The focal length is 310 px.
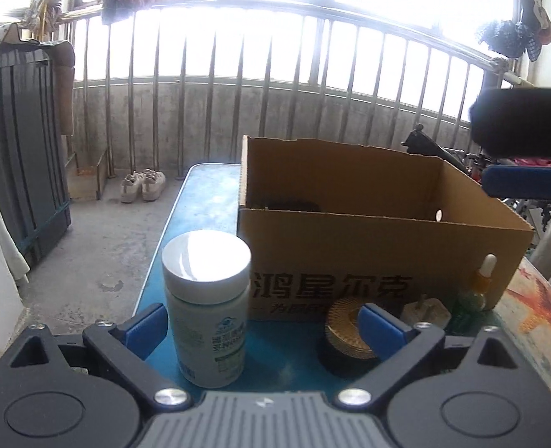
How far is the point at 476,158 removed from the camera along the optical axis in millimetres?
1304

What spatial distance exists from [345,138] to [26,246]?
1.643 m

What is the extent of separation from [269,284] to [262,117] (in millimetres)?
1538

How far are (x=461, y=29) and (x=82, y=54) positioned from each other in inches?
94.08

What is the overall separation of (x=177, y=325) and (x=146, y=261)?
0.992 metres

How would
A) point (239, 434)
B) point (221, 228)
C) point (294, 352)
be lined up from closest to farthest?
point (239, 434), point (294, 352), point (221, 228)

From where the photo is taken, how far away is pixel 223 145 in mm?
1720

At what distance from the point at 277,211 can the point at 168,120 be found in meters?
1.638

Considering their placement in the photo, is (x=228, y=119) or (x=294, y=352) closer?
(x=294, y=352)

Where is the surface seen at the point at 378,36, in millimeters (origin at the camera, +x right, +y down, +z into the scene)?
(570, -1024, 1408)

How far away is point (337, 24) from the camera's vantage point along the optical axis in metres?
1.379

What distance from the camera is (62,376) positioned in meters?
0.057

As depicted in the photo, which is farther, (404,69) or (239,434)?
(404,69)

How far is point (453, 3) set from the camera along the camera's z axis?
1.408 metres

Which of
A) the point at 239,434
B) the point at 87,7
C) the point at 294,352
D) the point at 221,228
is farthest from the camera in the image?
the point at 87,7

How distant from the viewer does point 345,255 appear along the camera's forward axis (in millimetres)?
237

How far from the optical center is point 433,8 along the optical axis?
1.444m

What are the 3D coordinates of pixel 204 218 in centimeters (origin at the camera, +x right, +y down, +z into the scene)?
(-9.7, -0.7, 42.0)

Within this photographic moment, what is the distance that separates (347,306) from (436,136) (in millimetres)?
1833

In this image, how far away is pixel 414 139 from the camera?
1.160 m

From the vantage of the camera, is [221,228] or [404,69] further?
[404,69]

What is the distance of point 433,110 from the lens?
161.7 cm

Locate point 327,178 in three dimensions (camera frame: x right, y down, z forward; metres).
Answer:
(0.073, -0.063, 0.430)
